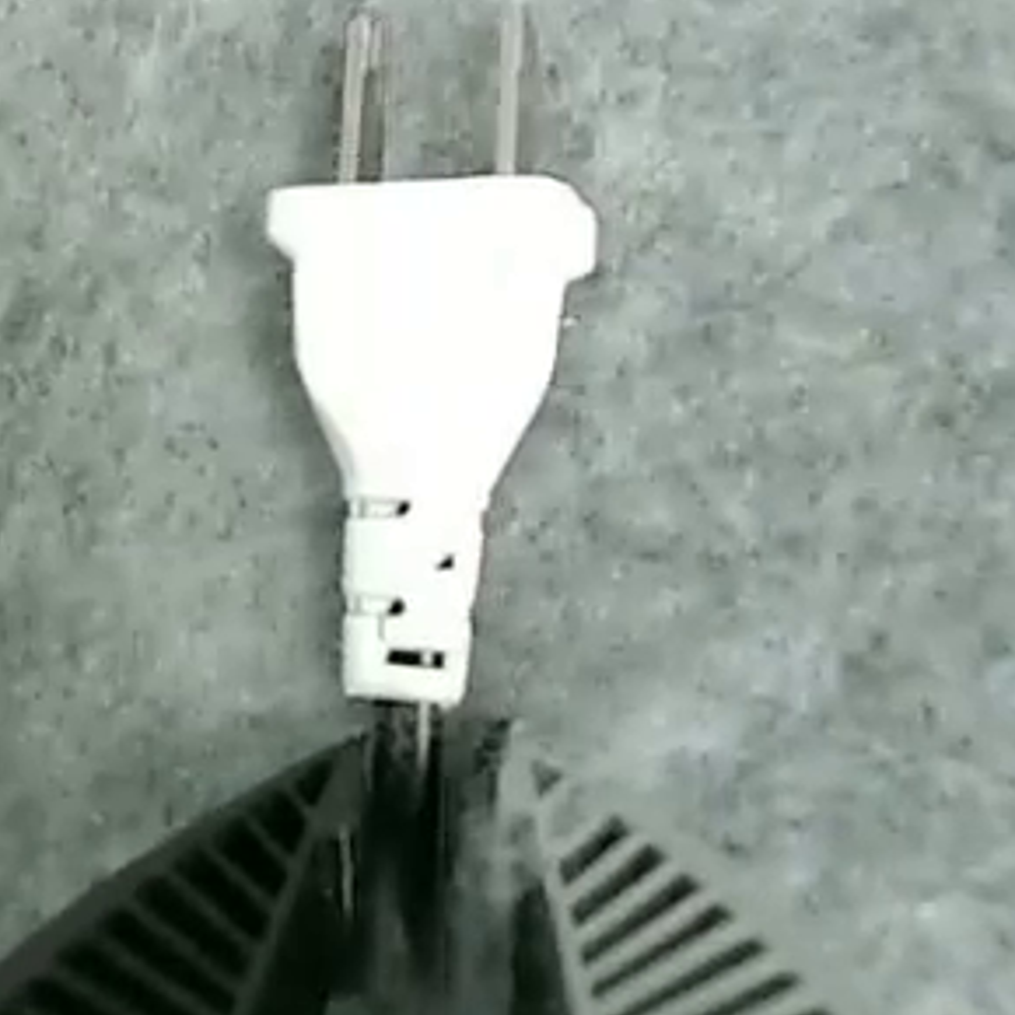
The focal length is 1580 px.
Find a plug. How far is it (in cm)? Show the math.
Location: (432, 281)
Edges: (303, 378), (558, 335)
Span in the image = √((558 − 303)² + (378 − 335)²) = 259 px
Real span ≈ 2.3 cm
Depth = focal length × real span ÷ span in the image = 1580 × 2.3 ÷ 259 = 14.0 cm
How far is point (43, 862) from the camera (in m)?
0.156
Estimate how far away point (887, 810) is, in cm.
14.1
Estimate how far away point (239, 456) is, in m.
0.152
